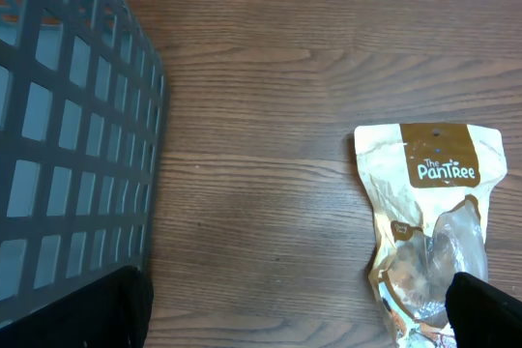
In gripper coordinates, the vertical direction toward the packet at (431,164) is down.
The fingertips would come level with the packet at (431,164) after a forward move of 19.2 cm.
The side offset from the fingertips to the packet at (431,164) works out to 12.5 cm to the right.
